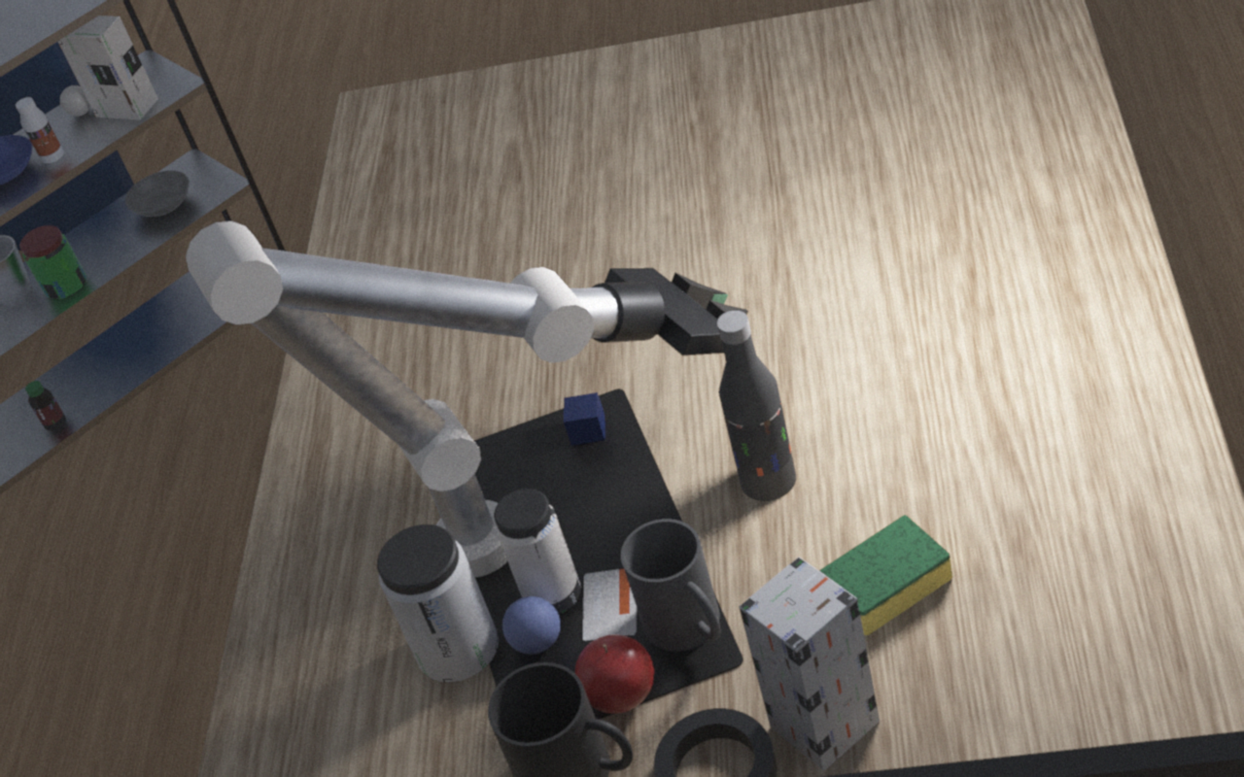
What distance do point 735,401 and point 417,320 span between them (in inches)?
13.41

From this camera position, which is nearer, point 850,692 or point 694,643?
point 850,692

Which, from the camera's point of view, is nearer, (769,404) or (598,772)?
(598,772)

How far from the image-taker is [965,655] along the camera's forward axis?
1.69 m

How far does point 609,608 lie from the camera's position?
181.4 cm

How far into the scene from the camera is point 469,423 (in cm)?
205.4

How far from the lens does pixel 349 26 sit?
4.18 meters

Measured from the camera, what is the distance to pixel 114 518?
3160 millimetres

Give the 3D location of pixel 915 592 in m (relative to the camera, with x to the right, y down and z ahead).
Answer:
(0.283, 0.197, 1.733)

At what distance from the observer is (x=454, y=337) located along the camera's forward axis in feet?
7.11

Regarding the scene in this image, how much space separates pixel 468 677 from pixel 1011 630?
1.737 ft

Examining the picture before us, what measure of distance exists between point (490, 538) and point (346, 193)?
0.73 m

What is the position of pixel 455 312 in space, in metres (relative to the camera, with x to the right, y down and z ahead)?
(-0.152, -0.070, 1.642)

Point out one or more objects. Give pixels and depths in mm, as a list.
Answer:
- ball (531, 624): 1756 mm
- mug (545, 714): 1694 mm

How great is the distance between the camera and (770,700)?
1633 mm

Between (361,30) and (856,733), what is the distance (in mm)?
2879

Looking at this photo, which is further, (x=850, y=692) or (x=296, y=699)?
(x=296, y=699)

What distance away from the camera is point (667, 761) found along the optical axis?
5.399ft
